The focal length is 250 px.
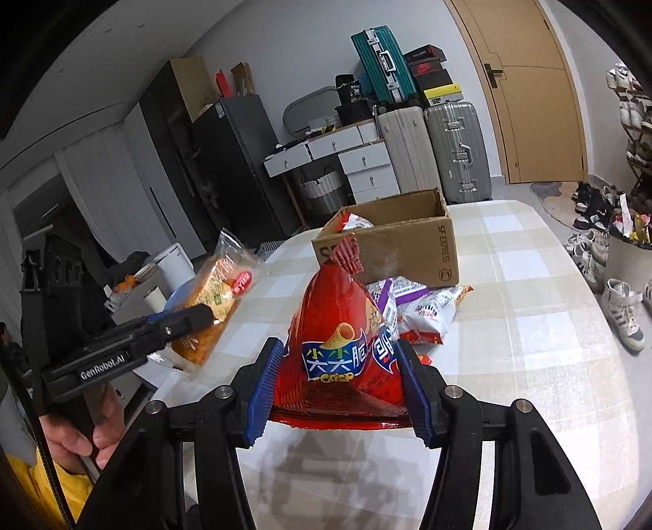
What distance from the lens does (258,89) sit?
1885mm

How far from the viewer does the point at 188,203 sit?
2.54 metres

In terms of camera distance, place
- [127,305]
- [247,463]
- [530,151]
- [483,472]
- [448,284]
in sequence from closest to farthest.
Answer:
[483,472] → [247,463] → [448,284] → [127,305] → [530,151]

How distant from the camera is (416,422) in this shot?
74 millimetres

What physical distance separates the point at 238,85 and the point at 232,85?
9.5 cm

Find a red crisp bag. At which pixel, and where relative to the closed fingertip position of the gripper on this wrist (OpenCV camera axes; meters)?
(346, 347), offset (0.002, -0.013, -0.040)

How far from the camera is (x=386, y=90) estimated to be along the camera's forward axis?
4.347 feet

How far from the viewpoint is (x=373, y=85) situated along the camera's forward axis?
53.03 inches

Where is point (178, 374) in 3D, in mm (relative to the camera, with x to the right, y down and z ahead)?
(-307, 178, 389)

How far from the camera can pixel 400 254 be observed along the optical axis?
334 mm

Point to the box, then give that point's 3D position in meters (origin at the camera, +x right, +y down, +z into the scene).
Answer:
(408, 249), at (0.095, -0.044, 0.326)

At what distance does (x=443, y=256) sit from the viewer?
315 mm

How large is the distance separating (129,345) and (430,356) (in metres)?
0.29

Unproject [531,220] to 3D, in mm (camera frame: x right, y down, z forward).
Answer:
(409, -129, 398)

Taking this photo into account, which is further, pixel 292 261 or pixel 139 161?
pixel 139 161

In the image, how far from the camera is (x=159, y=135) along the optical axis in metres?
2.00

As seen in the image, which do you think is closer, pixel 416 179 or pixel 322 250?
pixel 322 250

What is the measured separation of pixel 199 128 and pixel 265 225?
1.23 metres

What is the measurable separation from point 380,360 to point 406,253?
254mm

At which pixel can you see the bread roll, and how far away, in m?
(216,302), 0.200 m
